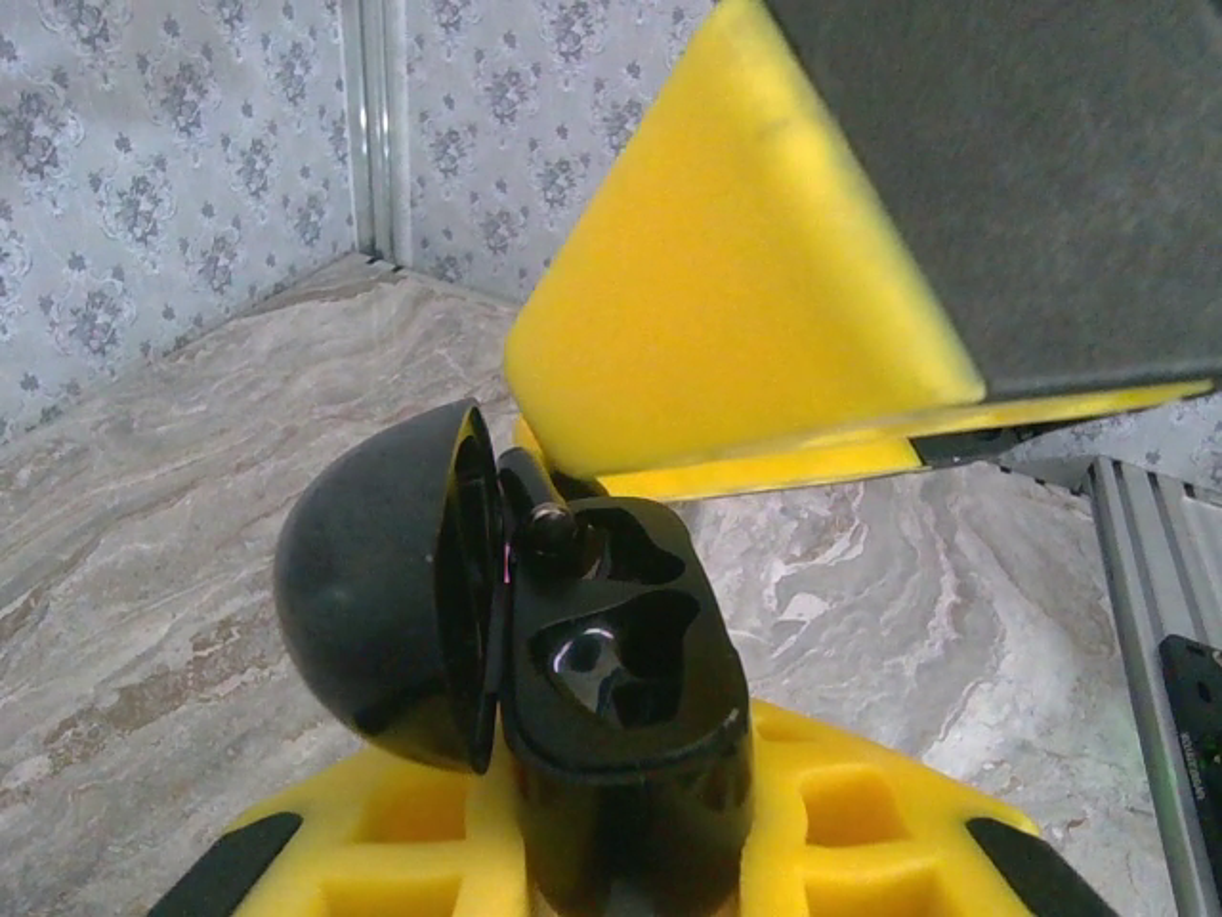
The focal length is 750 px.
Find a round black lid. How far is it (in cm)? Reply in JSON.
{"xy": [392, 545], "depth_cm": 5.6}
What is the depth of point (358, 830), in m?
0.062
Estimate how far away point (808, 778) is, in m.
0.067
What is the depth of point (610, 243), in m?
0.063
